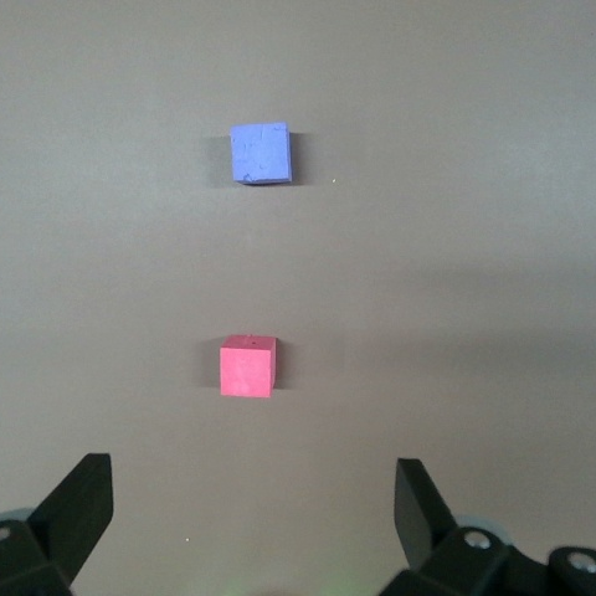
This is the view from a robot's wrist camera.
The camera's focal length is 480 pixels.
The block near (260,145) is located 42 centimetres from the end effector's fingertips.
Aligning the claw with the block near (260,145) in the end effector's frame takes 2 centimetres left and 20 centimetres up.
